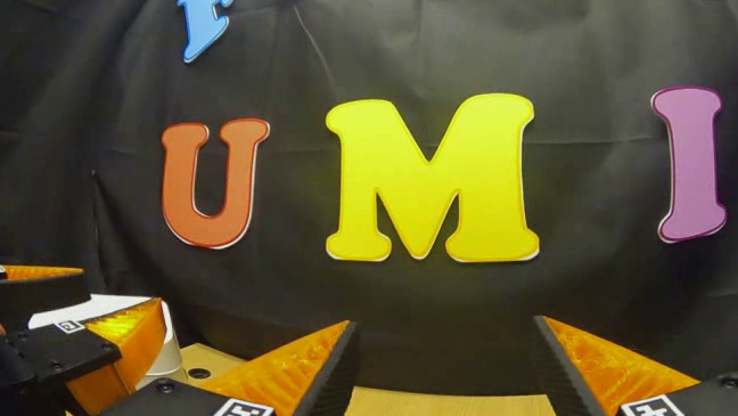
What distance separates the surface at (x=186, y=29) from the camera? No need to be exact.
79 cm
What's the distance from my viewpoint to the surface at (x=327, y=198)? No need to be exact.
62 cm
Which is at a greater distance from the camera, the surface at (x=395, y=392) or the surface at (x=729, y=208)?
the surface at (x=395, y=392)
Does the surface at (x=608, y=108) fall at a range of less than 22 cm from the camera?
no
